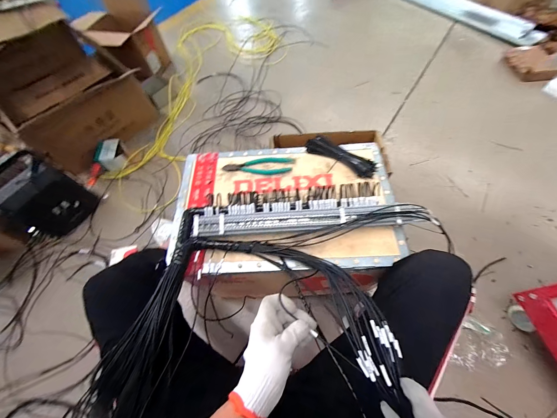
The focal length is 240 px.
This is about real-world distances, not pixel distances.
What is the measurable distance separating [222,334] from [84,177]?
1014 mm

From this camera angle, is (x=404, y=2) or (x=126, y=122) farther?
(x=404, y=2)

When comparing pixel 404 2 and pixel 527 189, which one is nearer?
pixel 527 189

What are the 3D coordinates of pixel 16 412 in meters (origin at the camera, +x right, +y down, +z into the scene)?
(-0.776, 0.603, 0.704)

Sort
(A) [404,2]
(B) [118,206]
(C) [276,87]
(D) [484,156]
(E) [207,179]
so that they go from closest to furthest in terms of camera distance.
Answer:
(E) [207,179] → (B) [118,206] → (D) [484,156] → (C) [276,87] → (A) [404,2]

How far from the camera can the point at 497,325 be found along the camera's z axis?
31.00 inches

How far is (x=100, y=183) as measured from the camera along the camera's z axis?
1100 millimetres

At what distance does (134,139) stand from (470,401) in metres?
1.64

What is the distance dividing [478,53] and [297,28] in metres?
1.22

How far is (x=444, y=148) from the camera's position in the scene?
3.893 feet

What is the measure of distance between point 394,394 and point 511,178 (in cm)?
127.9

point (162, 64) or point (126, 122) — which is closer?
point (126, 122)

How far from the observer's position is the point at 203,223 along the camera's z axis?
488 millimetres

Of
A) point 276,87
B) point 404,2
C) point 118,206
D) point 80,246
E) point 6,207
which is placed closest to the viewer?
point 6,207

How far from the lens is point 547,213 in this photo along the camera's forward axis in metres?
0.97

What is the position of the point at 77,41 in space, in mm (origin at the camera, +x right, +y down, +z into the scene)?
(-1021, -851, 1204)

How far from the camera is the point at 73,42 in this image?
1198mm

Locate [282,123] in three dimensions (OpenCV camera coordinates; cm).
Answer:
(2.4, -45.9, 127.6)

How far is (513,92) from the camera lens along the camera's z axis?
1.29 m

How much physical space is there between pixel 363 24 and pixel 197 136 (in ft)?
4.98

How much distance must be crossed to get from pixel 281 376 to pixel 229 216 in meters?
0.30

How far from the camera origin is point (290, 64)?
1.55 m

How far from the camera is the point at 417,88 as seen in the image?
54.45 inches
